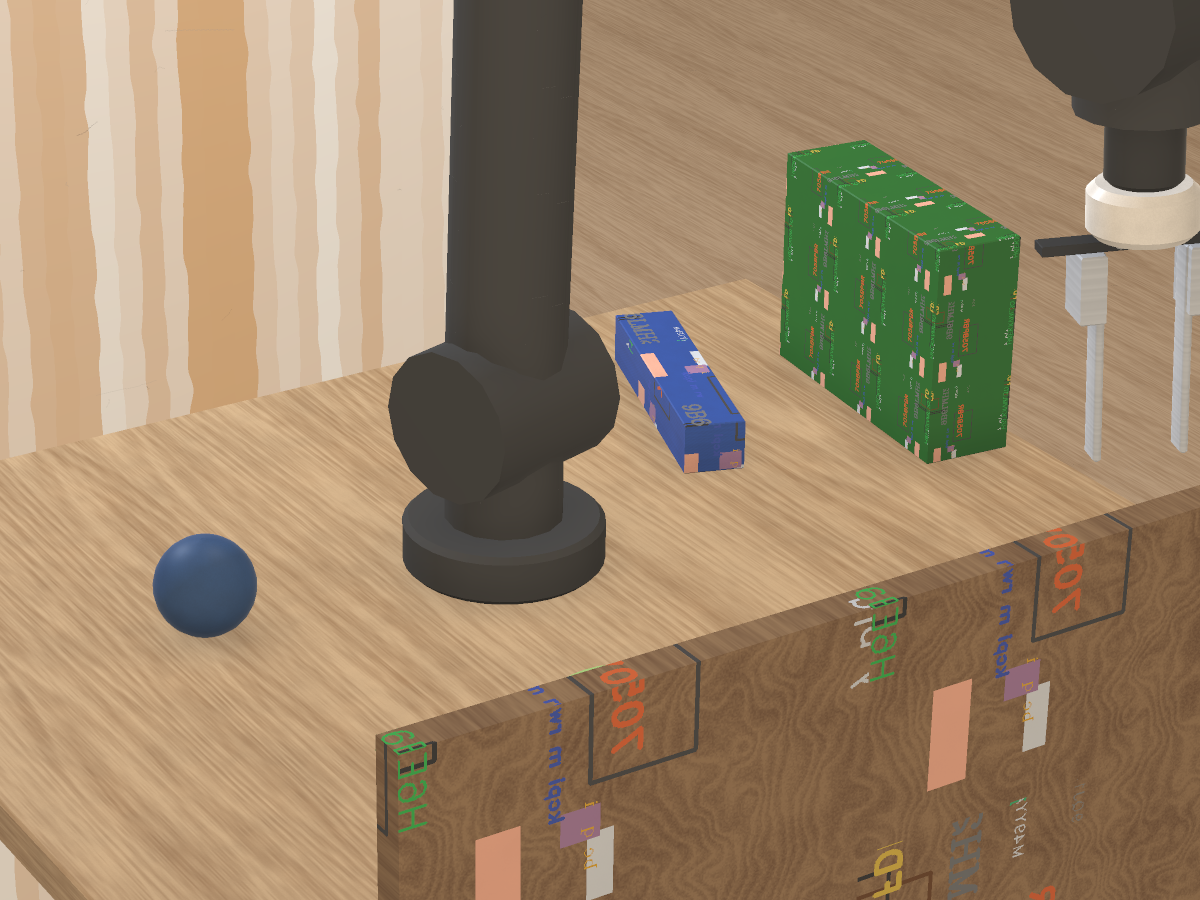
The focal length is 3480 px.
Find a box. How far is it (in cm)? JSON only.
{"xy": [680, 392], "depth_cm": 250.3}
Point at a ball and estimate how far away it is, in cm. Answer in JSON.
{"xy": [204, 585], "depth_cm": 220.1}
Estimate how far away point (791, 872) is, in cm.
172.6
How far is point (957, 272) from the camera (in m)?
2.431
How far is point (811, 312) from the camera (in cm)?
259.9
